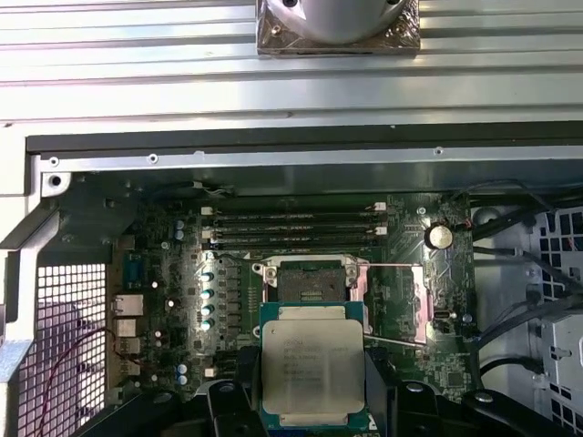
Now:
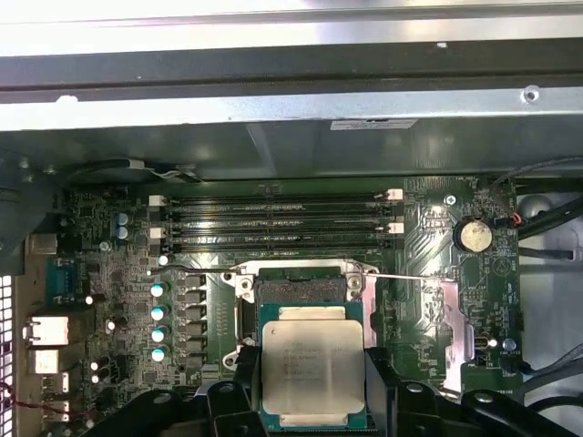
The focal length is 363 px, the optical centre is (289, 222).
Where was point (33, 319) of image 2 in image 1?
[117, 296]
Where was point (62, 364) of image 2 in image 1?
[137, 330]
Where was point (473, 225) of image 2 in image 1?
[438, 229]
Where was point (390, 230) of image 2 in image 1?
[377, 232]
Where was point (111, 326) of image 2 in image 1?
[171, 304]
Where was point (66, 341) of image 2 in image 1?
[142, 313]
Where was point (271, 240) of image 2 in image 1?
[290, 240]
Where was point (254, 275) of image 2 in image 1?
[277, 266]
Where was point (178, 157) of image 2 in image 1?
[228, 180]
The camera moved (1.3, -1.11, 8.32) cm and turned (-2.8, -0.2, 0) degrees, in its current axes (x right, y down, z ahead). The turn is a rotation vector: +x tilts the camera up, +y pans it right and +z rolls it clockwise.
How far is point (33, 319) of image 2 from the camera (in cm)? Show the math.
In image 1: (117, 296)
Lens distortion: small
With the camera's turn undone = (117, 296) rotated by (2.8, 0.2, 0) degrees = (120, 278)
Parallax in x = 120 − 33 = 87 px
Pixels from centre = 120 − 289 = -169 px
Depth = (focal length × move right − pixels from centre × move ahead) / parallax = (363 × 1.3 − (-169) × 8.32) / 87 = (471.9 − (-1406.08)) / 87 = 1877.98 / 87 = 21.6 cm
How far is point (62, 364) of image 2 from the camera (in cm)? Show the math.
In image 1: (137, 330)
Lens distortion: small
With the camera's turn undone = (137, 330) rotated by (2.8, 0.2, 0) degrees = (140, 311)
Parallax in x = 140 − 62 = 78 px
Pixels from centre = 140 − 289 = -149 px
Depth = (focal length × move right − pixels from centre × move ahead) / parallax = (363 × 1.3 − (-149) × 8.32) / 78 = (471.9 − (-1239.68)) / 78 = 1711.58 / 78 = 21.9 cm
